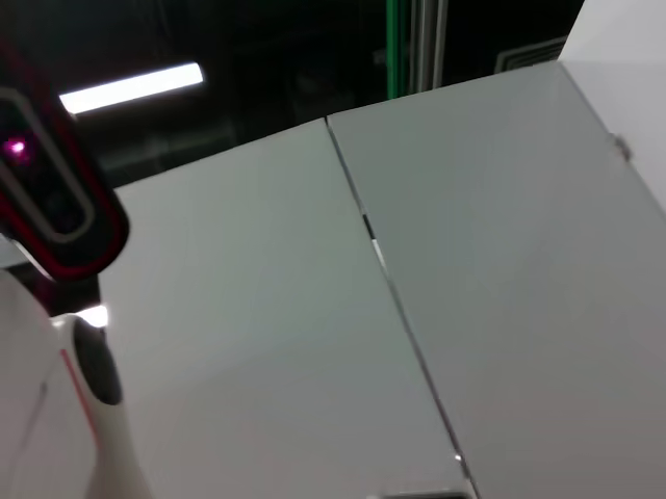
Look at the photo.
I'd like to know the distance between pixel <106, 44> and pixel <258, 126>.
(A) 1.15 m
(B) 0.78 m
(C) 0.53 m
(D) 0.36 m
B
Tell me how far it is between pixel <649, 442> and pixel <256, 82>.
(A) 3.75 m
(B) 1.66 m
(C) 1.11 m
(D) 2.50 m
D
What depth does the camera see pixel <177, 368> at?
(A) 0.43 m
(B) 0.79 m
B
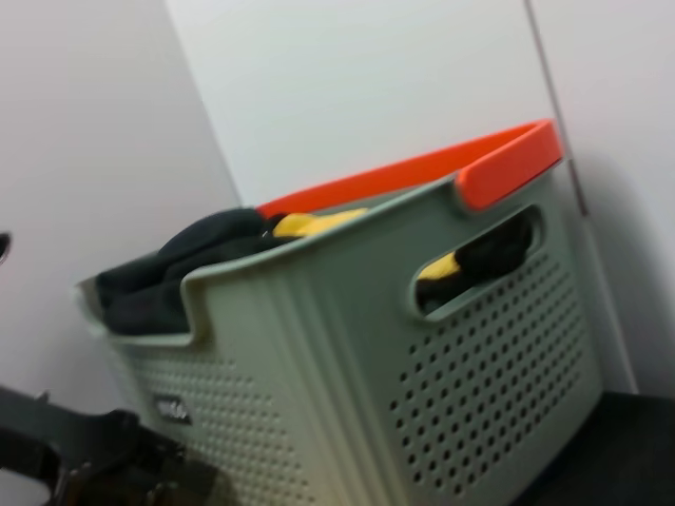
I'd like to know the distance between pixel <603, 261> and pixel <379, 463>.
(A) 0.24 m
(B) 0.37 m
A
Tell me how far it is between pixel <623, 292> and pixel <212, 317>.
(A) 0.16 m
(B) 0.29 m
(C) 0.09 m
(D) 0.53 m
B
What depth does the camera see pixel <15, 194> at?
(A) 1.10 m
(B) 0.21 m
(C) 0.63 m
(D) 0.36 m
C
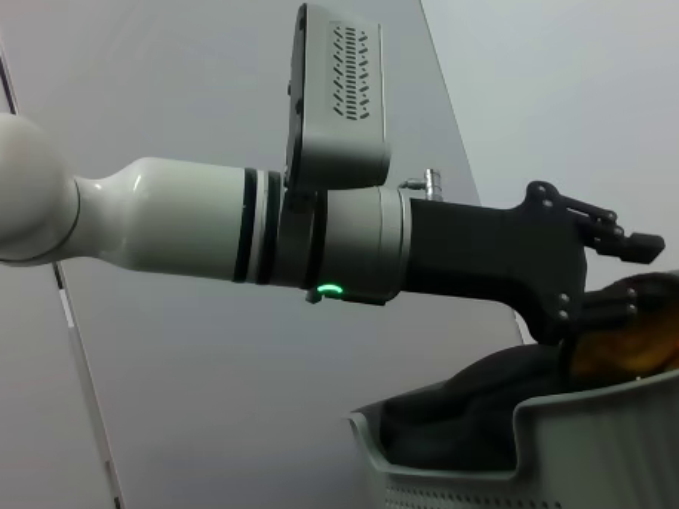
I'd like to know the distance between pixel <540, 86> and pixel <602, 181>.
(A) 0.19 m
(B) 0.11 m
(C) 0.31 m
B
Tell me how far it is between pixel <217, 474> and pixel <260, 293>.
(A) 0.16 m
(B) 0.33 m
A
What depth does the camera see pixel <64, 135> at?
(A) 0.34 m
(B) 0.23 m
(C) 0.76 m
(D) 0.51 m
C
